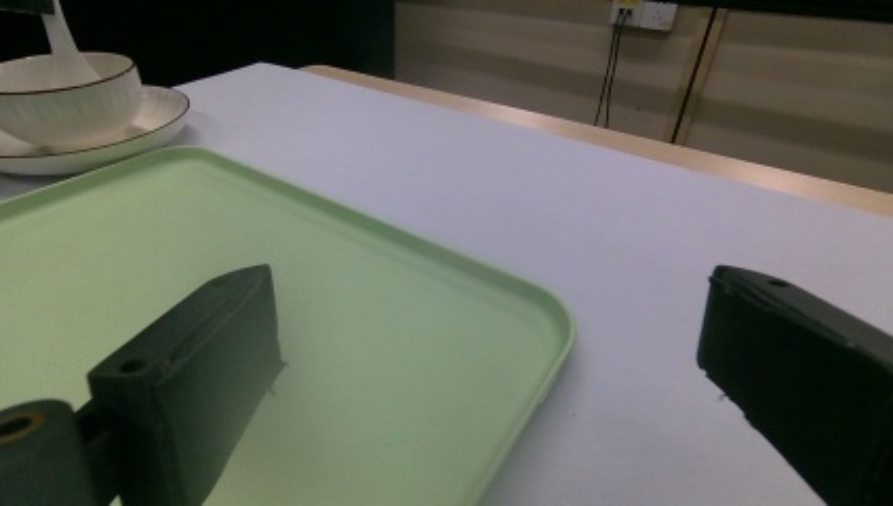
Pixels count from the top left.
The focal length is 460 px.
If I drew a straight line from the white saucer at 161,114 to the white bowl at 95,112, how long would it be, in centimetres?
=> 9.1 centimetres
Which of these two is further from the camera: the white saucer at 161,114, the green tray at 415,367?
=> The white saucer
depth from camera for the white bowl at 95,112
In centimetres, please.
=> 35.7 centimetres
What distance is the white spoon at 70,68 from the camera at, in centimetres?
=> 40.0 centimetres
